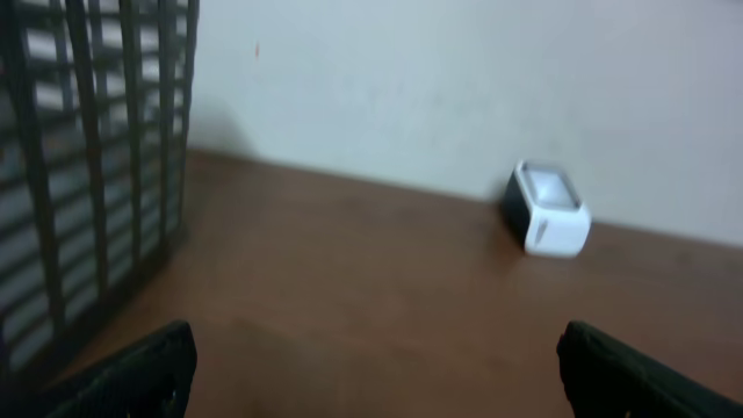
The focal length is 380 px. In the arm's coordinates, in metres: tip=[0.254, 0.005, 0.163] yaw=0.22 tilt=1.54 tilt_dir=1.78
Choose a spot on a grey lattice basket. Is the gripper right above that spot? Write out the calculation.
Grey lattice basket: pixel (96, 64)
Where the gripper would land: below the image
Error right in the image ~ -0.159 m
Error up in the image ~ 0.153 m
Image right, in the arm's axes = (cos(yaw), sin(yaw)) = (cos(0.22), sin(0.22)) = (0.976, 0.218)
Image up, in the arm's axes = (-sin(yaw), cos(yaw)) = (-0.218, 0.976)
Move = error right * image right + error up * image up = -0.159 * (0.976, 0.218) + 0.153 * (-0.218, 0.976) = (-0.189, 0.115) m
New position = tip + move = (0.254, 0.005) + (-0.189, 0.115) = (0.065, 0.120) m
Length of the move = sqrt((-0.189)**2 + 0.115**2) = 0.221 m
Lined up (within 0.02 m)? 0.221 >= 0.02, so no
